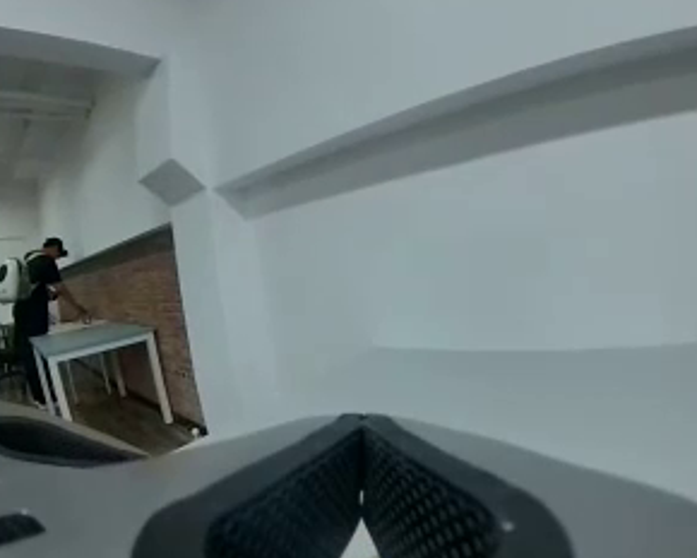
Along the viewing direction, how far away is pixel (188, 80)?
a: 146 cm
b: 232 cm
a
What's the depth of pixel (344, 97) in this frame?
a: 64 cm
b: 106 cm
b
What's the z-distance of pixel (657, 227) from the camera?
a: 73 cm
b: 324 cm
c: 154 cm
a
Looking at this photo, what's the depth of pixel (30, 169)?
a: 60 cm
b: 115 cm
c: 427 cm
d: 222 cm
c
